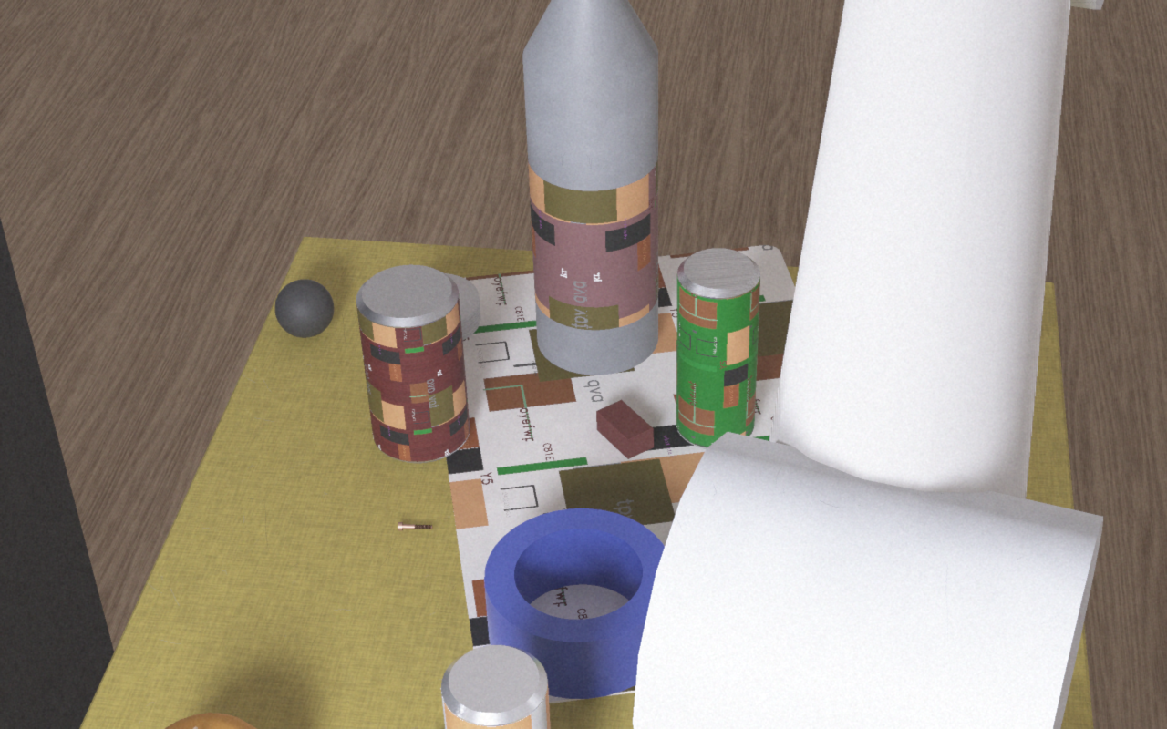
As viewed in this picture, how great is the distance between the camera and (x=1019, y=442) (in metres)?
0.574

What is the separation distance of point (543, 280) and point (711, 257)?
0.145 m

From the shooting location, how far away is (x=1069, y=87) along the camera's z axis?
348.0 centimetres

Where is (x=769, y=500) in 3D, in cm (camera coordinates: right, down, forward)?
(5.3, 3.9, 53.8)

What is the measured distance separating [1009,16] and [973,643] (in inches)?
9.47

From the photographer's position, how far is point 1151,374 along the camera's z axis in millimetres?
2816

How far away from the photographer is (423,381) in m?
1.213

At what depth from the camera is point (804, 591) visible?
0.520 metres

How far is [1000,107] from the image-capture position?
622 millimetres

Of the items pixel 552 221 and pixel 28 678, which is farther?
pixel 28 678

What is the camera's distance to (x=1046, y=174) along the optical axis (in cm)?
62.7

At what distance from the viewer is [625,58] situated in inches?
46.82

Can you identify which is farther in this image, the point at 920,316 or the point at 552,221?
the point at 552,221

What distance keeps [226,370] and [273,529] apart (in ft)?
5.590

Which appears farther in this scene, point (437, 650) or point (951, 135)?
point (437, 650)

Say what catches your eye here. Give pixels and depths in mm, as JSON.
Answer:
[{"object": "block", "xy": [624, 429], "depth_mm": 1256}, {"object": "can", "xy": [414, 363], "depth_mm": 1203}]

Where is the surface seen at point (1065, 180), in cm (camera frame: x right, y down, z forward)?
(82.9, -31.6, 323.6)

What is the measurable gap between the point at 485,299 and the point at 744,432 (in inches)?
9.89
